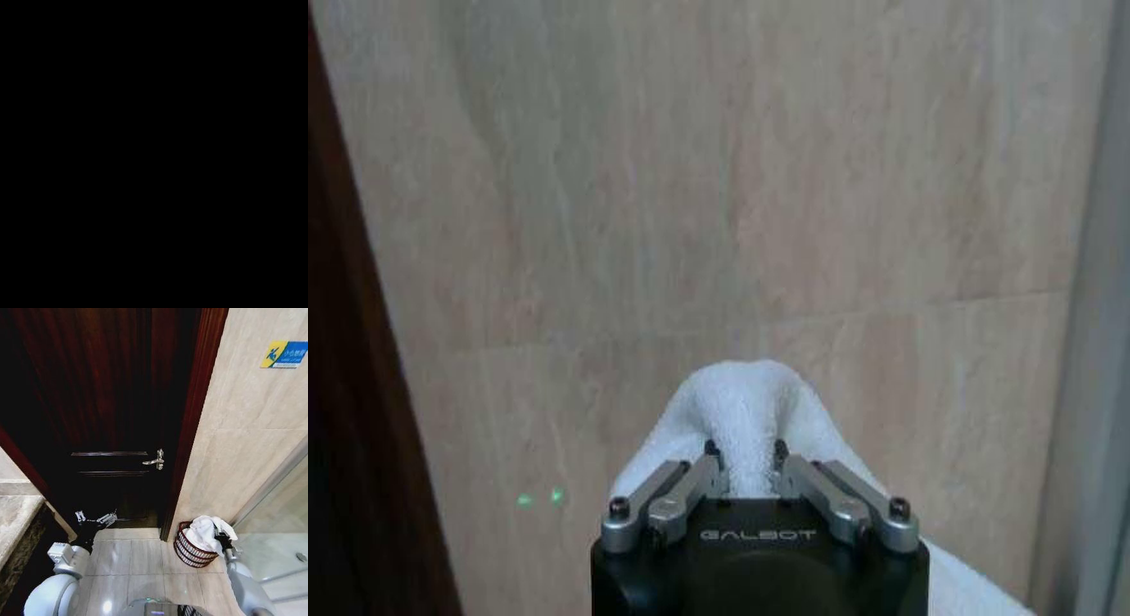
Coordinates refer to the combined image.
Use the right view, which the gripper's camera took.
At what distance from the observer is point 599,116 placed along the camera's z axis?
340 millimetres

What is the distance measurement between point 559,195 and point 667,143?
0.327ft

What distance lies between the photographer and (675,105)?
1.109ft

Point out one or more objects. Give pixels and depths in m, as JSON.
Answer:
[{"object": "towel", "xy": [741, 412], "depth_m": 0.185}]

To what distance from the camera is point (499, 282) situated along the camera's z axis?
1.219ft

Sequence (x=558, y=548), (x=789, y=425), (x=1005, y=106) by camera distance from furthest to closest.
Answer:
(x=558, y=548) > (x=1005, y=106) > (x=789, y=425)

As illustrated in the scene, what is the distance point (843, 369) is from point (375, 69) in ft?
1.44

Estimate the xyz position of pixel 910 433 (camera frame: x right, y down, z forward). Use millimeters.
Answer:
(187, 89, 405)

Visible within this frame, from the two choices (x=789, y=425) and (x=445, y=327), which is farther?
(x=445, y=327)

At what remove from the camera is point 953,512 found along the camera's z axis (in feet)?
1.38

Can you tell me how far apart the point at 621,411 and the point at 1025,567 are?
0.45 metres

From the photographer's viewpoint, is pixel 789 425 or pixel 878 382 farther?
pixel 878 382

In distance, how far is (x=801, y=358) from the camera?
385mm

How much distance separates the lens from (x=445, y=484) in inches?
16.37

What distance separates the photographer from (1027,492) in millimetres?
419

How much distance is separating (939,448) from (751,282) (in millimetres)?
229

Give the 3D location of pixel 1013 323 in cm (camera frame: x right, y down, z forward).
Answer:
(27.2, 0.8, 38.1)

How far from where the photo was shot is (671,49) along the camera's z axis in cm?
32.8
